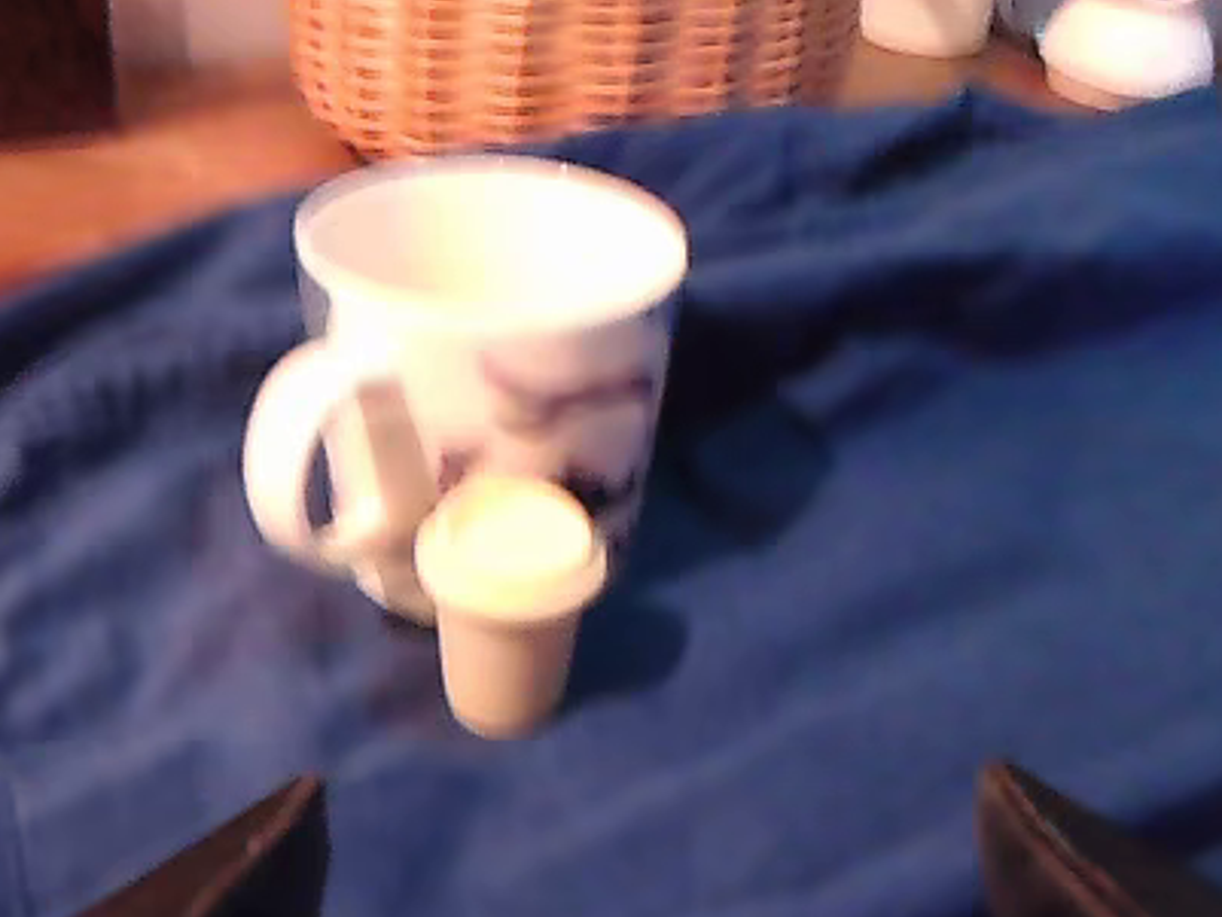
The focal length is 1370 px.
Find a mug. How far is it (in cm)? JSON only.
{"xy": [525, 254], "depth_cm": 32.7}
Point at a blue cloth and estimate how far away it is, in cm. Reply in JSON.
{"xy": [1107, 452], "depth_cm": 38.1}
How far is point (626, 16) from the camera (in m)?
0.464
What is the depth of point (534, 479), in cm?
28.1
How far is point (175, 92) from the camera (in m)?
0.595
